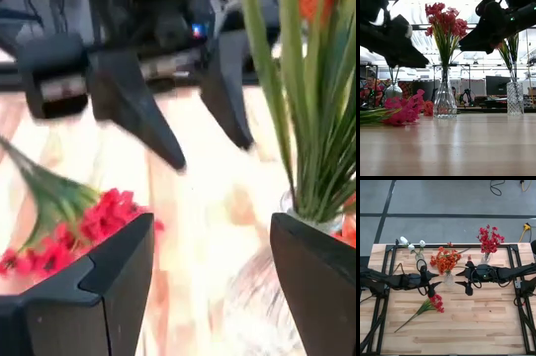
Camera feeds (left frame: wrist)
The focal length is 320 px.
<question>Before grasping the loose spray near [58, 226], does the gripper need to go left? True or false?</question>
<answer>True.</answer>
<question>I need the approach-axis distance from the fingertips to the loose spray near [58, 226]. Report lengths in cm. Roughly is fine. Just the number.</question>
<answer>17</answer>
